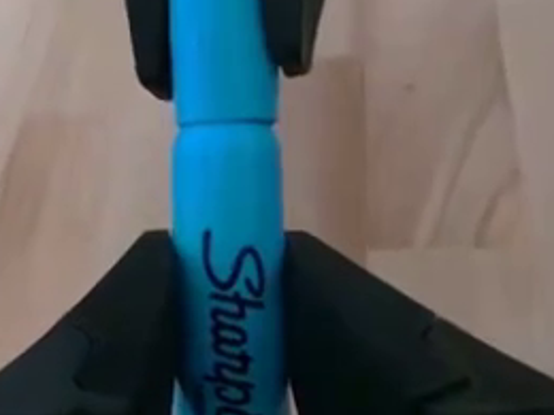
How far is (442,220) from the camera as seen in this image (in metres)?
0.223

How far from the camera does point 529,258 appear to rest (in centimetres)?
21.2

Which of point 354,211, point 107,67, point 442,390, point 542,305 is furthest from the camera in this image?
point 107,67

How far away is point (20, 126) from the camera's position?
27.8cm

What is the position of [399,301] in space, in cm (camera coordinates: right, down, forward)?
(1.4, 1.1, 8.4)

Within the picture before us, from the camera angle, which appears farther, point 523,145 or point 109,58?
point 109,58

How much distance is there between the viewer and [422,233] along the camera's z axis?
22.2 cm

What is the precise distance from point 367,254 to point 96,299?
15.0 centimetres

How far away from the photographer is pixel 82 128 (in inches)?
10.65

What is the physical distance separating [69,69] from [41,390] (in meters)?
0.252

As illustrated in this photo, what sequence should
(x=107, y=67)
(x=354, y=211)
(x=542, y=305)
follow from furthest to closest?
1. (x=107, y=67)
2. (x=354, y=211)
3. (x=542, y=305)

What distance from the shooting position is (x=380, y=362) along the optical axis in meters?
0.069

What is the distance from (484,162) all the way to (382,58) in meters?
0.056

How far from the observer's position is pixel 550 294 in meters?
0.206

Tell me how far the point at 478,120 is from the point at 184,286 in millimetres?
167

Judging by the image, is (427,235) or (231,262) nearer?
(231,262)

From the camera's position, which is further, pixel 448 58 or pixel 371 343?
pixel 448 58

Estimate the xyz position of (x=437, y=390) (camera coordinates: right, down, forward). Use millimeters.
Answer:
(14, 16, 65)

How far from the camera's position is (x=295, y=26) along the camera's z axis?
102 millimetres

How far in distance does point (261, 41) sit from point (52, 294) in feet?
0.534

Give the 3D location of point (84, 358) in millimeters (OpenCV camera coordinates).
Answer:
(-19, 15, 66)

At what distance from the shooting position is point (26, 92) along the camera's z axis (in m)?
0.287
